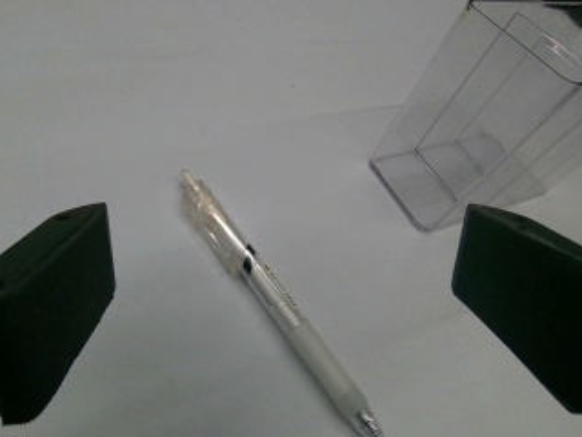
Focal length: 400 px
Question: Guess how far point (497,345) is from the lens. No need to be exact. Tell me briefly.
Answer: 202 mm, roughly.

Question: Give an estimate of the distance between point (131,159) and point (146,304). No need to be exact. Answer in a sentence.
Answer: My estimate is 83 mm.

Question: What is the depth value of point (402,381)? No need to be exact. Tell me briefly.
Answer: About 176 mm.

Question: Looking at this photo, what's the depth of point (408,77)? No need to be exact. Answer in a sentence.
Answer: I'd say 335 mm.

Question: So how far away from us is point (146,304) in this picture? No need to be exact. Tell me briefly.
Answer: About 160 mm.

Question: Give me the direct distance from point (148,394) to point (553,385). No need to be exact. Tell me briefly.
Answer: 125 mm or so.

Question: Depth of point (553,385) from the viewer? No need to be exact. Tell me briefly.
Answer: Depth: 78 mm.

